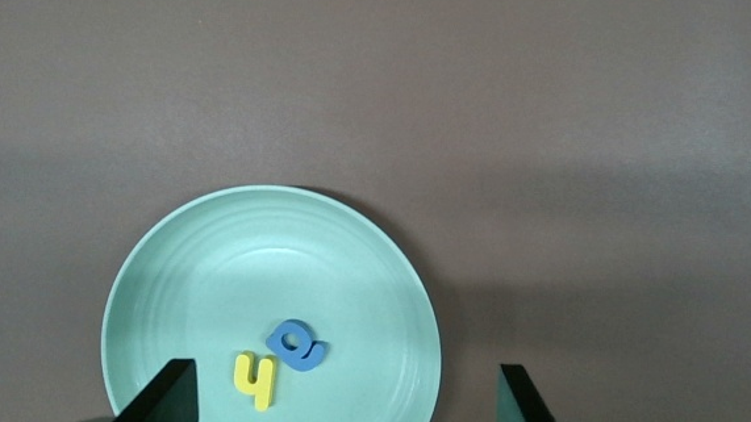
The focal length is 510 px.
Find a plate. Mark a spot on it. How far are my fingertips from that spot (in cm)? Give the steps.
Where the fingertips would meet: pixel (348, 388), depth ≈ 16.4 cm
Plate: pixel (246, 259), depth ≈ 31.2 cm
Ahead = object depth - fingertip depth = 31.2 - 16.4 = 14.8 cm
Right of the fingertips ≈ -7.1 cm
Down from the fingertips ≈ -2.3 cm
Distance = √(ahead² + right² + down²) = √(14.8² + (-7.1)² + (-2.3)²) = 16.6 cm
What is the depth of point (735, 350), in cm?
30.3
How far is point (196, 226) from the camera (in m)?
0.304
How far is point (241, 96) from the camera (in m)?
0.313
